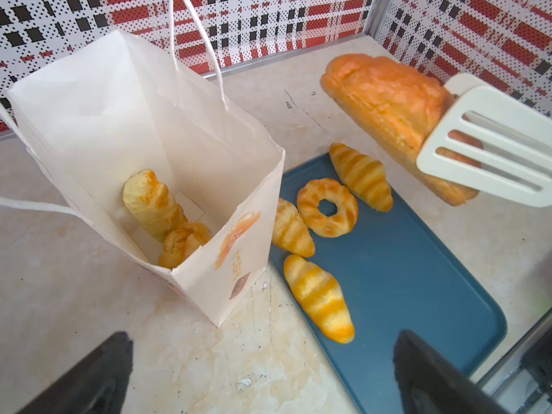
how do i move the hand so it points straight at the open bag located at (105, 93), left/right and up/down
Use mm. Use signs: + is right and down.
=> -158, -49
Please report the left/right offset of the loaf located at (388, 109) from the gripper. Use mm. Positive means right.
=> 74
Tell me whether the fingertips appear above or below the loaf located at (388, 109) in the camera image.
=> below
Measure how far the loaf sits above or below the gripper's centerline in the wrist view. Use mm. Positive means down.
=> -58
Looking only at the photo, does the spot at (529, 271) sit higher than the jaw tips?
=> yes
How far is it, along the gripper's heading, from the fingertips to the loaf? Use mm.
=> 98
